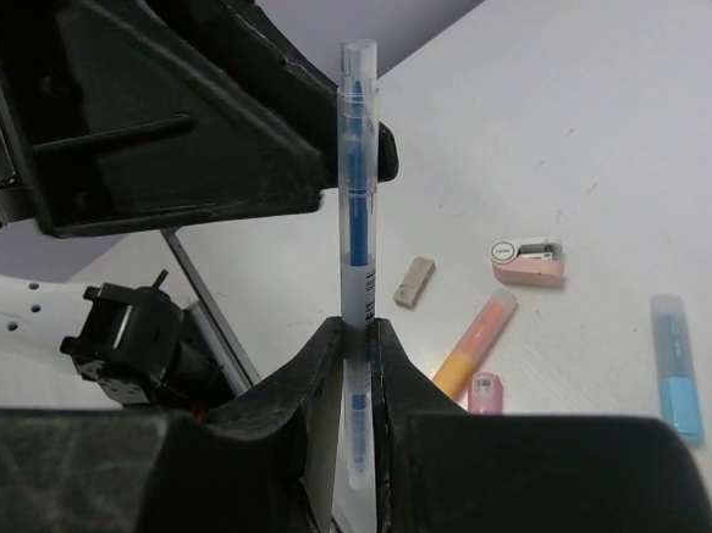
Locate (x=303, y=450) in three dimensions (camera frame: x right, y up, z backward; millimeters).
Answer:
(-8, -28, -74)

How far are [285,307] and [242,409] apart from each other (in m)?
0.451

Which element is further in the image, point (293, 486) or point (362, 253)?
point (362, 253)

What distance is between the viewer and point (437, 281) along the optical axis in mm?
477

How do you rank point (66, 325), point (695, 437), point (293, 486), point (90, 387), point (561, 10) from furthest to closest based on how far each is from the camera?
point (561, 10) → point (90, 387) → point (66, 325) → point (695, 437) → point (293, 486)

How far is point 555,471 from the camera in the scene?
0.103ft

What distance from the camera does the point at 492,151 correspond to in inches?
21.64

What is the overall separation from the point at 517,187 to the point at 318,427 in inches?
18.44

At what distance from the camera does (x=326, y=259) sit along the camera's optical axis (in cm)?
54.5

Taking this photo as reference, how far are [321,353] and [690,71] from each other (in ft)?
1.985

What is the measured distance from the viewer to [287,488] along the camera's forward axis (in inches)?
2.48

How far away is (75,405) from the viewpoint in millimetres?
553

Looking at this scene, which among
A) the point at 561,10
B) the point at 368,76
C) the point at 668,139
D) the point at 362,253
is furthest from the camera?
the point at 561,10

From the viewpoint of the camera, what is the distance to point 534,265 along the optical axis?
423mm

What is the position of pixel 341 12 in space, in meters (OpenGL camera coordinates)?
(-0.021, 0.367, -0.692)

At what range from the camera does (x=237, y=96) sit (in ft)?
0.346

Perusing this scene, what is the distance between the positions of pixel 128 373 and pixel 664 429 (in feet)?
1.365

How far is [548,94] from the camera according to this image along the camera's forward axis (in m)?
0.571

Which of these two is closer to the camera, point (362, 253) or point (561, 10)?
point (362, 253)

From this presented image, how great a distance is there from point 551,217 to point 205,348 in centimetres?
38.9

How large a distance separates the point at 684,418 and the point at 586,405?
65 mm

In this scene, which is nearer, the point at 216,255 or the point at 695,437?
the point at 695,437

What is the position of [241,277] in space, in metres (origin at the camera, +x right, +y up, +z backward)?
(-0.136, -0.013, -0.577)
